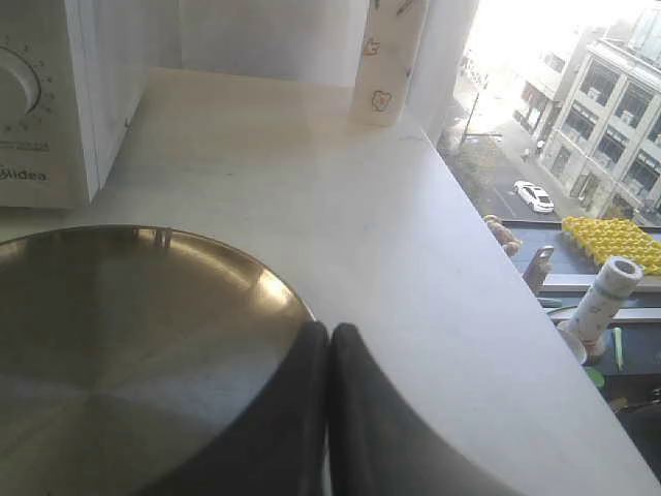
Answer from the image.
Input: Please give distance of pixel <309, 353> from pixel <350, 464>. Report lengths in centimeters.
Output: 3.3 cm.
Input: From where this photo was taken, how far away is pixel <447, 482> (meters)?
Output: 0.062 m.
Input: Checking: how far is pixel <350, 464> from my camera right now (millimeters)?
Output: 68 mm.
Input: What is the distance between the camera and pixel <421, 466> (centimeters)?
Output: 6.5 cm.
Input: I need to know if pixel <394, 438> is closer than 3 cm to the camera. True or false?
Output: False.
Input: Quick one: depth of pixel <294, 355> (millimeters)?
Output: 97 mm.
